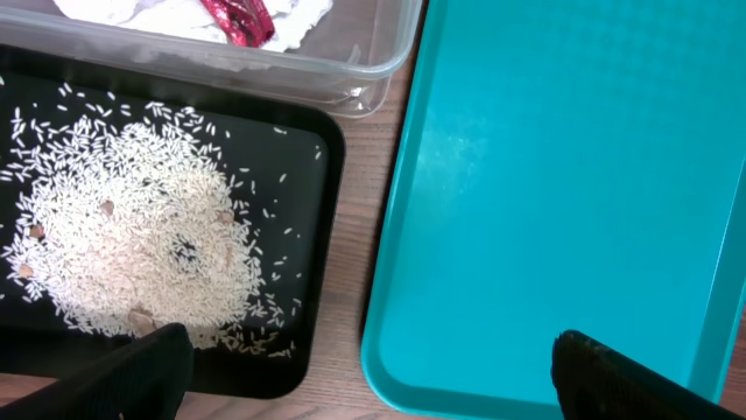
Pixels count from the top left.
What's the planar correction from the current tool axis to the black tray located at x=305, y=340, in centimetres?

4.9 centimetres left, 13.2 centimetres down.

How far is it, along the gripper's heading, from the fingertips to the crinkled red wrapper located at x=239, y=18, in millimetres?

183 millimetres.

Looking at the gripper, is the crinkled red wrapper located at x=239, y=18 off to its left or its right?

Left.

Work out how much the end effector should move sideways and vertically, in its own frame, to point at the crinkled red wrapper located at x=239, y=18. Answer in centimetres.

8.0 centimetres left, 7.7 centimetres up.

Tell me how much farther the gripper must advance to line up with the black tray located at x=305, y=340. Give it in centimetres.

13.4 centimetres.

